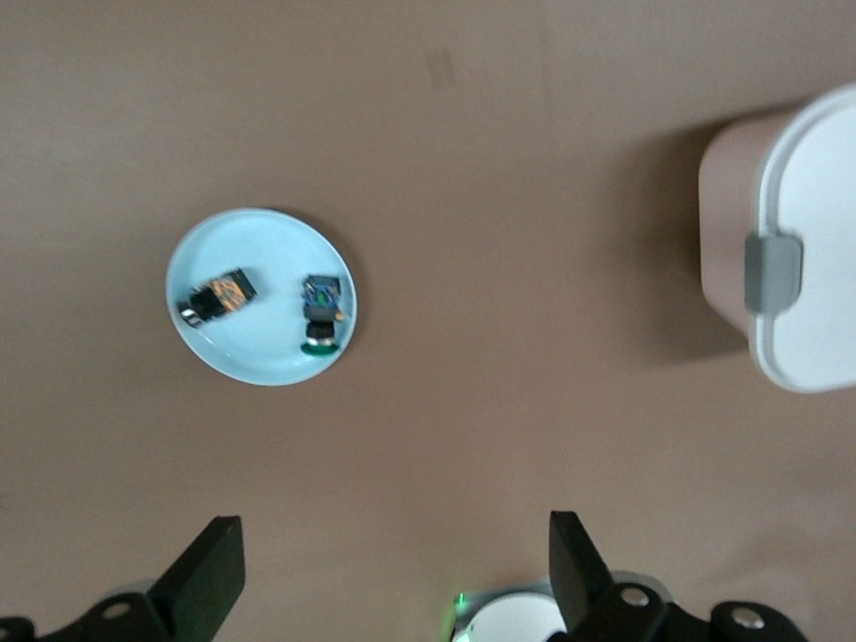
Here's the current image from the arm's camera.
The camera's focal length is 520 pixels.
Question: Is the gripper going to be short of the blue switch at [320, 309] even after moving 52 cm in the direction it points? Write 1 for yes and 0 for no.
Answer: 0

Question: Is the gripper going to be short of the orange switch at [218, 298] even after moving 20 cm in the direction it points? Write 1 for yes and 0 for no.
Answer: 1

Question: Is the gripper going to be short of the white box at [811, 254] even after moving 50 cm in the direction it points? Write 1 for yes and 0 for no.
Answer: 0

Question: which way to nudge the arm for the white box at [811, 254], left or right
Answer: right

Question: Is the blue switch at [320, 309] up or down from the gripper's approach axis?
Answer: up

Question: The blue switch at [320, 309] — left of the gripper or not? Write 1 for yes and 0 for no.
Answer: 1

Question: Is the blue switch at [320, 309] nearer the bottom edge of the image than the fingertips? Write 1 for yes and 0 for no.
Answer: 0

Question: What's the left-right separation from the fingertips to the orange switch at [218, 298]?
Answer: 7.8 in left

